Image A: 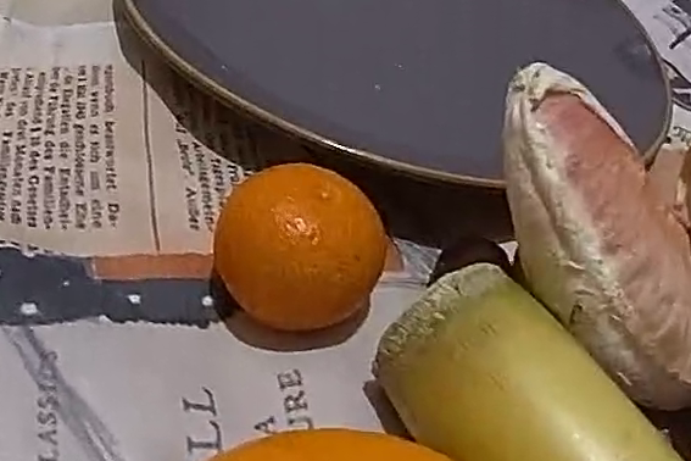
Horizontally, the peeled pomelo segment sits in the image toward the right.
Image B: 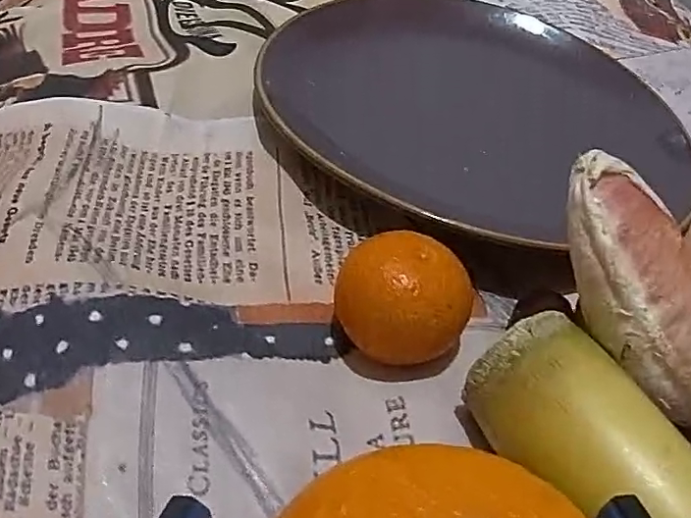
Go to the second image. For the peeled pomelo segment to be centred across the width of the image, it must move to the left.
